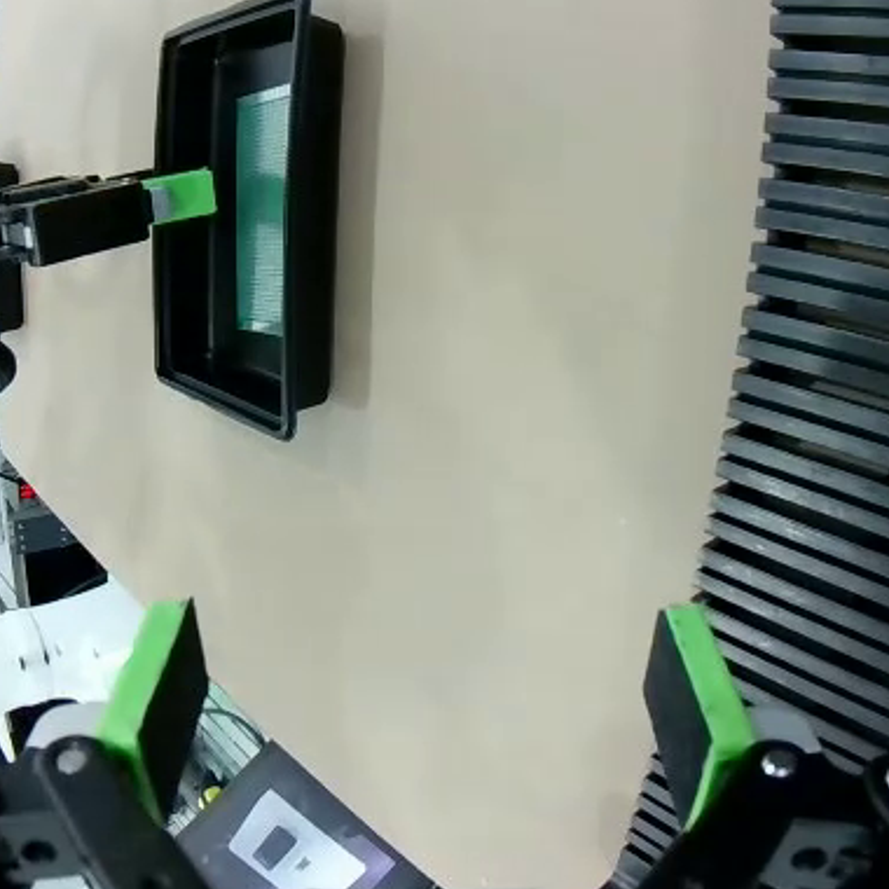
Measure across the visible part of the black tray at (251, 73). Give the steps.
Actual size ~ 18.9 cm
Edge pixels: (237, 418), (253, 2)
Size in the image = sqrt((253 - 237)**2 + (418 - 2)**2) = 416 px
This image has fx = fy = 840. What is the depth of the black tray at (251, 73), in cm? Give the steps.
Depth = focal length * actual size / size in the image = 840 * 18.9 / 416 = 38.2 cm
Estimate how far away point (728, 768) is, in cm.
9.2
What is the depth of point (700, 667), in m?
0.111
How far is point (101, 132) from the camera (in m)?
0.566
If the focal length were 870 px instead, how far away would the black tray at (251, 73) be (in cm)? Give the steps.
Depth = focal length * actual size / size in the image = 870 * 18.9 / 416 = 39.5 cm
